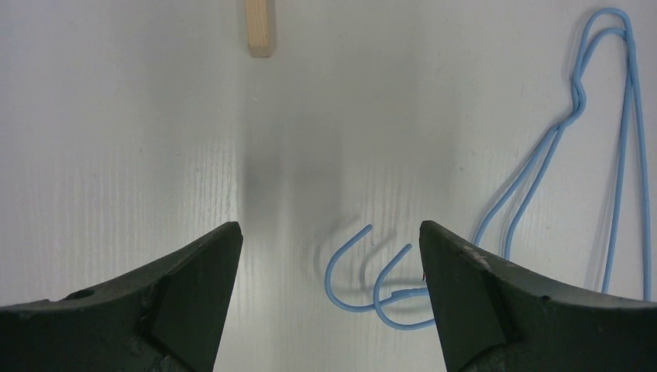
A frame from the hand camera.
Please report the distance between the lens and the surface at x=313, y=143. Use metres. No need to be exact. Number only. 0.22
Is distance camera to the surface at x=607, y=128 smaller than 0.56 metres? yep
Estimate depth: the surface at x=54, y=153. Use metres. No need to be exact. Number only. 0.20
What's the distance from my viewpoint to the surface at x=353, y=335? Use metres. No need to be exact. Number only. 0.24
Along the viewing direction, how far away is the surface at x=292, y=102? Use metres. No need to be exact. Number only. 0.22
Depth-wise, how much farther is the surface at x=53, y=94 than the surface at x=541, y=323? Use metres. No need to be exact. Number only. 0.14
how far the surface at x=53, y=94 from the surface at x=607, y=128
Use metres. No need to be exact. Number only. 0.38
